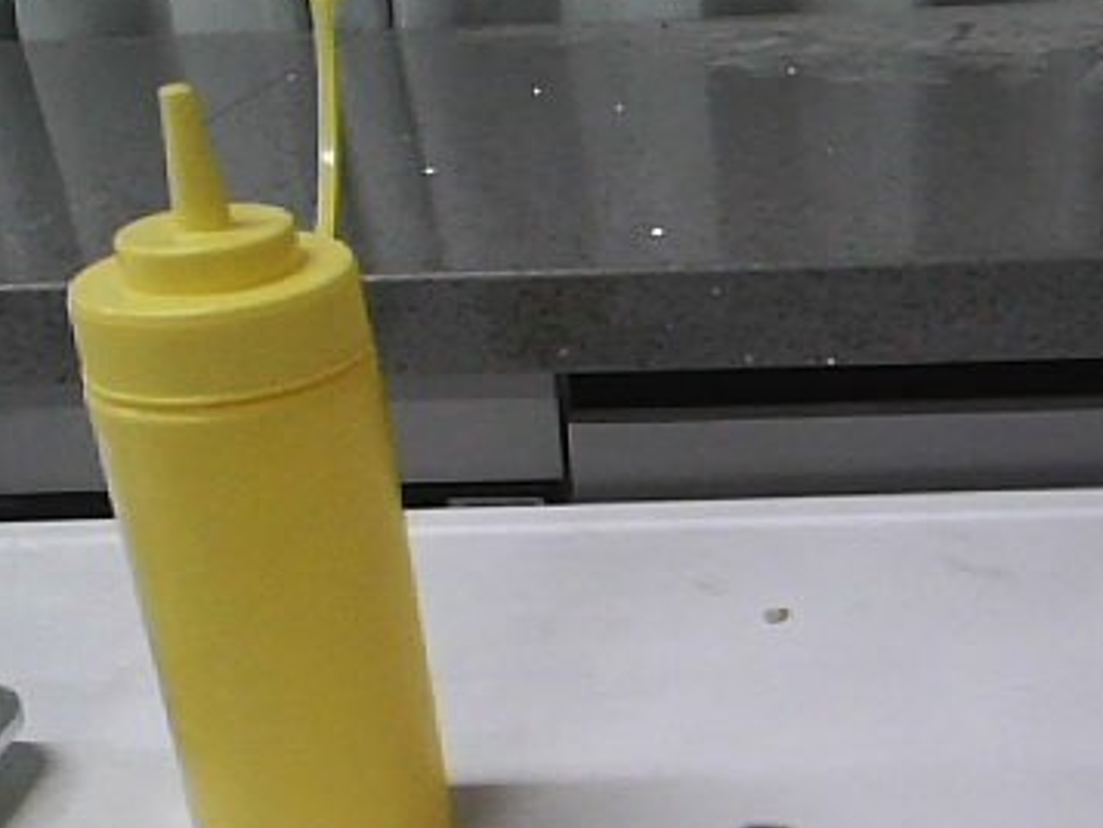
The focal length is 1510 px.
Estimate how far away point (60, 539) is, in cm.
57.9
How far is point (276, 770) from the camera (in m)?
0.346
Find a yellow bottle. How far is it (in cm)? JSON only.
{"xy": [223, 338], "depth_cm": 30.2}
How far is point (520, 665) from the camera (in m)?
0.480
